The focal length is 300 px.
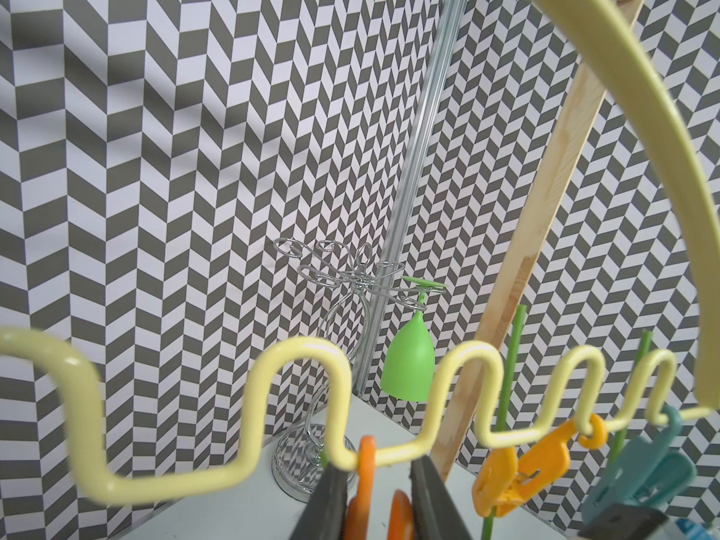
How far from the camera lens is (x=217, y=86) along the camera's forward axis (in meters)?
0.305

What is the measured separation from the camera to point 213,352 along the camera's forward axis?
395 mm

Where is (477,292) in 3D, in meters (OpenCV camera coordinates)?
(0.229, 0.042, 0.590)

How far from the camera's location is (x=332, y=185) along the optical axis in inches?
18.53

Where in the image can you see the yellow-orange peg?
(524, 465)

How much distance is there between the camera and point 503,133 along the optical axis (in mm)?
546

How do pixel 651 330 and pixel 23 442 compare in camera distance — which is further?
pixel 651 330

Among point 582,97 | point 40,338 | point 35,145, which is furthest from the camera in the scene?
point 35,145

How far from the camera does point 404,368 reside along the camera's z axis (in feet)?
1.416

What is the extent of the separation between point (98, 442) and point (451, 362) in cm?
8.6

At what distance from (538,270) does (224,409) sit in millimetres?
559

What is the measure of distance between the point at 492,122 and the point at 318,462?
0.616 meters

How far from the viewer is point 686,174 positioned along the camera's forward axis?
0.232 ft

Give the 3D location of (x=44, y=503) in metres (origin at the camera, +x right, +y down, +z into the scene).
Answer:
(-0.305, 0.210, 0.283)

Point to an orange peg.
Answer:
[366, 480]

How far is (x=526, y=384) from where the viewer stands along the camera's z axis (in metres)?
0.562

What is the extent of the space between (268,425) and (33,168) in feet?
1.478

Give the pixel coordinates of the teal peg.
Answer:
(646, 465)

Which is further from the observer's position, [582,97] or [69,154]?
[69,154]

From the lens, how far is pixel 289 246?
1.438 ft
